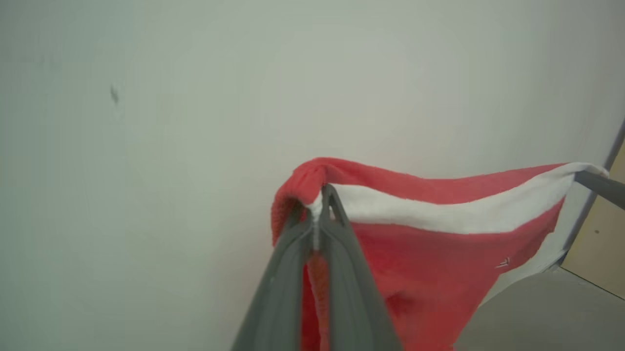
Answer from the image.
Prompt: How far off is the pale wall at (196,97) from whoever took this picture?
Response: about 5.9 in

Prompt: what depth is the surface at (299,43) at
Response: about 6.7 in

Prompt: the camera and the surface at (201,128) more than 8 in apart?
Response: no

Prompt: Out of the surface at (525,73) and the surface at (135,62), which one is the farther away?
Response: the surface at (525,73)

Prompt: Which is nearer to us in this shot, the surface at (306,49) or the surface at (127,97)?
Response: the surface at (127,97)

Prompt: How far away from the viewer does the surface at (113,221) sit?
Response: about 5.8 in

